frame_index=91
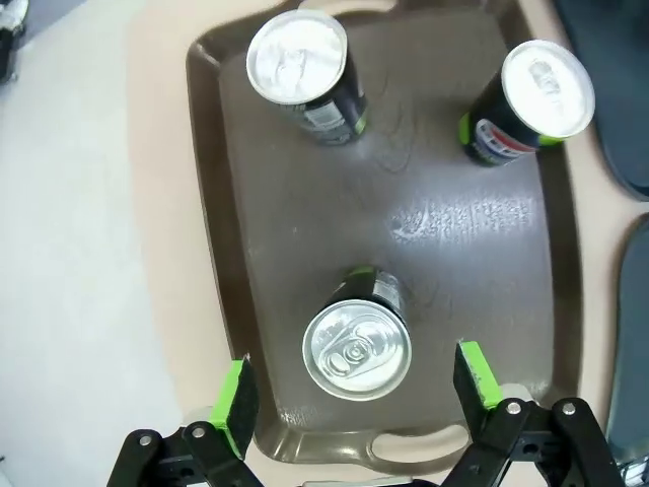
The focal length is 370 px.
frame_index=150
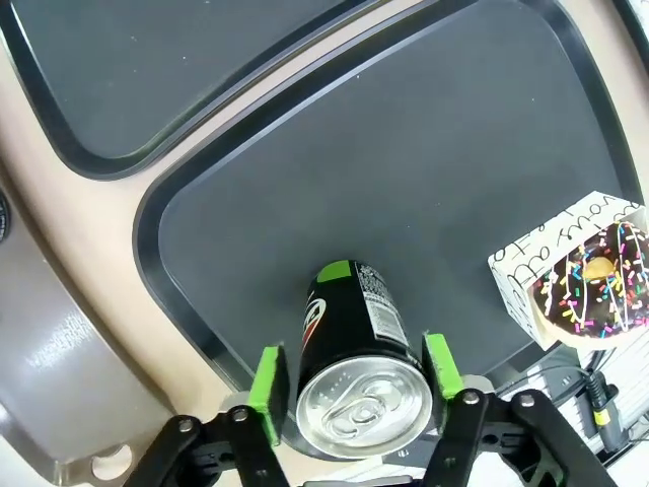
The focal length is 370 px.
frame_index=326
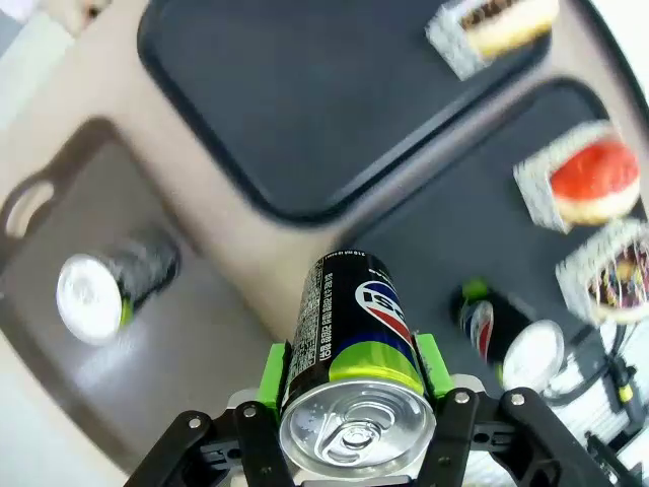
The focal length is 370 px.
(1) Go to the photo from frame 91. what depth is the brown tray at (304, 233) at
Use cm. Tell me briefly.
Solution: 29.5 cm.
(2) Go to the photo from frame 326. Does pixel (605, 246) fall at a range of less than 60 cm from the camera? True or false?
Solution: True.
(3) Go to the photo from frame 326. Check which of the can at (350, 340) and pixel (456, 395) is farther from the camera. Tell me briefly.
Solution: I think the can at (350, 340).
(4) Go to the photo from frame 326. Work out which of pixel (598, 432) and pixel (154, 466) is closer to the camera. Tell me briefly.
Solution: That's pixel (154, 466).
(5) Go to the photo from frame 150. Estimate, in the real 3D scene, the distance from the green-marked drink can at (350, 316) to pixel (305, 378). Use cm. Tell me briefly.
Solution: Close to 3.5 cm.
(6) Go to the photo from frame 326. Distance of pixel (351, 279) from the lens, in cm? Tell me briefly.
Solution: Somewhere near 16.8 cm.
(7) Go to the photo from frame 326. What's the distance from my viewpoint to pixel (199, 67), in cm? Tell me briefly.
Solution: Estimated at 27.9 cm.
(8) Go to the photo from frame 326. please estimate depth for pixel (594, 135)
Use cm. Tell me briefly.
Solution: The camera is 26.3 cm from pixel (594, 135).
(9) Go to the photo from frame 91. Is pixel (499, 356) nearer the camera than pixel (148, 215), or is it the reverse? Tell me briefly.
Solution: Pixel (499, 356).
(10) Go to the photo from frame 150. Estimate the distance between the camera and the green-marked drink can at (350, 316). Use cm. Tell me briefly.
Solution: Estimated at 15.3 cm.
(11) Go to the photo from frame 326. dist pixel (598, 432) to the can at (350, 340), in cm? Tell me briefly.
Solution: About 85.8 cm, straight-line.
